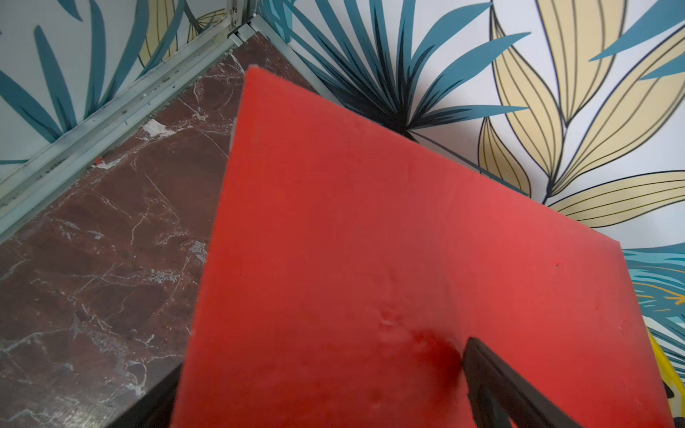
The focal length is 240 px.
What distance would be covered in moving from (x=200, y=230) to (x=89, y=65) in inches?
8.10

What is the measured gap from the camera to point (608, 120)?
267 mm

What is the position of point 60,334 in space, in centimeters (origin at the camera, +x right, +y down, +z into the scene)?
(-28.4, 11.4, 24.1)

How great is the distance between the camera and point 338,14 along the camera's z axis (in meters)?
0.333

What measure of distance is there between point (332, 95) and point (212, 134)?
0.717ft

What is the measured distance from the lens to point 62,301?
0.245m

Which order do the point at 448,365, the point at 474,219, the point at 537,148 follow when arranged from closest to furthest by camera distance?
the point at 448,365 < the point at 474,219 < the point at 537,148

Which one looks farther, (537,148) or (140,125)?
(537,148)

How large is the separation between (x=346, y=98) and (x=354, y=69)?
55 millimetres

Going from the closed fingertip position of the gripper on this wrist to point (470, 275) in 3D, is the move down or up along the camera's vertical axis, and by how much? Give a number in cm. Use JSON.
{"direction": "up", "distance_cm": 2.5}

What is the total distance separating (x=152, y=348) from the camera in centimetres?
27.0

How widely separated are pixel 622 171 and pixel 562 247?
0.824 ft

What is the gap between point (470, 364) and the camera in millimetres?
86

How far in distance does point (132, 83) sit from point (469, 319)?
0.468 meters

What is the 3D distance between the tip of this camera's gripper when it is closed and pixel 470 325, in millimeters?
54

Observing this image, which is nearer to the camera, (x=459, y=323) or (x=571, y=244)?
(x=459, y=323)

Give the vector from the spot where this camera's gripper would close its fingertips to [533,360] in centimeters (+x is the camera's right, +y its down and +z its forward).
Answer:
(9.5, 1.8, 2.4)

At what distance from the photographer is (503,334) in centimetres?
10.9

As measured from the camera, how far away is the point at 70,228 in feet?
0.833

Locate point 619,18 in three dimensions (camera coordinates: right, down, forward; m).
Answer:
(0.244, -0.161, 0.210)

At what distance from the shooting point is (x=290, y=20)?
1.247ft

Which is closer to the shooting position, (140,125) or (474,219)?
(474,219)

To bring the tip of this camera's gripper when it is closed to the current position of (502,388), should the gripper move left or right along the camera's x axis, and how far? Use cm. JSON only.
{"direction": "right", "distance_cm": 4.8}

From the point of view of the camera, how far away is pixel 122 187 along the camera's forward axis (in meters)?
0.278

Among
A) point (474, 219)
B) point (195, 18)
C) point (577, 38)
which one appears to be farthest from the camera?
point (195, 18)

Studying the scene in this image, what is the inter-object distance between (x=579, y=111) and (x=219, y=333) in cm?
39.6

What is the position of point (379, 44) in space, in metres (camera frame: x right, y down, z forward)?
(0.051, -0.219, 0.334)
